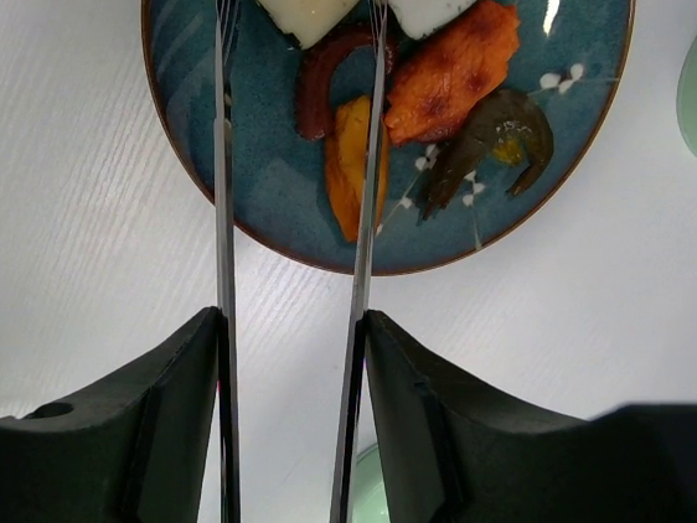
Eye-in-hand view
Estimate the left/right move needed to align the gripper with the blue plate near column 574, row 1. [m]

0.124 meters right, roughly.

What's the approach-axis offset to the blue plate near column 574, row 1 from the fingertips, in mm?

The blue plate near column 574, row 1: 149 millimeters.

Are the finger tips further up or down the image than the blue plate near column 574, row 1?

The finger tips are further down in the image.

